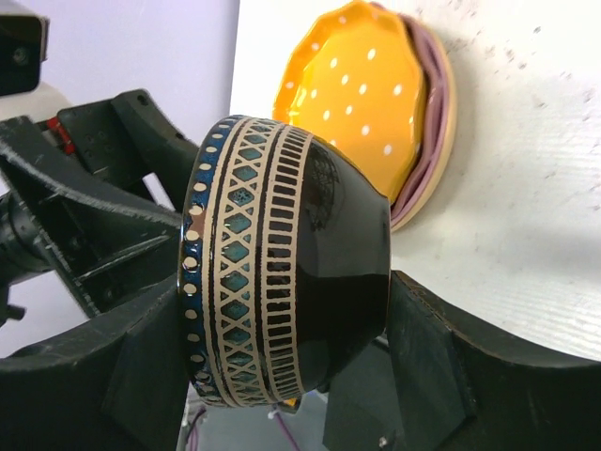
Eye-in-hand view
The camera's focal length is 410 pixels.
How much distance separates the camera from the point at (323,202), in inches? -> Close to 4.8 in.
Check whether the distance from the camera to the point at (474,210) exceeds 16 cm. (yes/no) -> yes
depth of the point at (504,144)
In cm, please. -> The point at (504,144) sits about 27.8 cm away.
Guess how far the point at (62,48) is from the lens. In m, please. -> The camera is 0.590 m from the point at (62,48).
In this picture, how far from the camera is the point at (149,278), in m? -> Its depth is about 0.193 m.
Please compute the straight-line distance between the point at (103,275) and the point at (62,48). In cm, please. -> Best guess: 55.1 cm.
